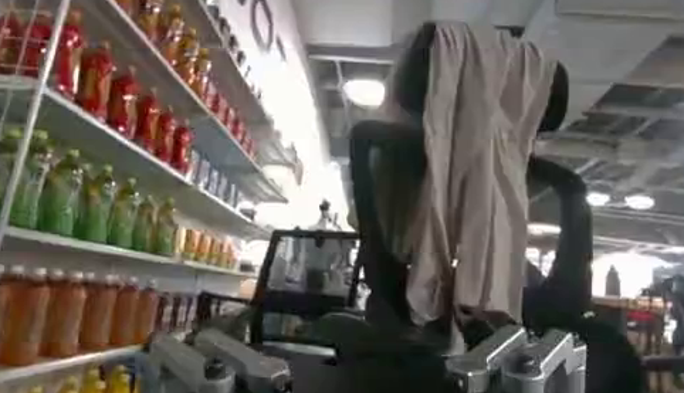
Which is the closer of the two, the surface at column 20, row 220 or the surface at column 378, row 168?
=> surface at column 378, row 168
Figure out whether the surface at column 156, row 237 or the surface at column 416, row 324 is nearer the camera.
=> surface at column 416, row 324
Checking: how far is the beige garment at column 477, row 176 from my camera right now, in centimeters? Number only.
=> 47
Depth reading at the surface at column 34, row 166, in centimeters? Number only.
=> 63
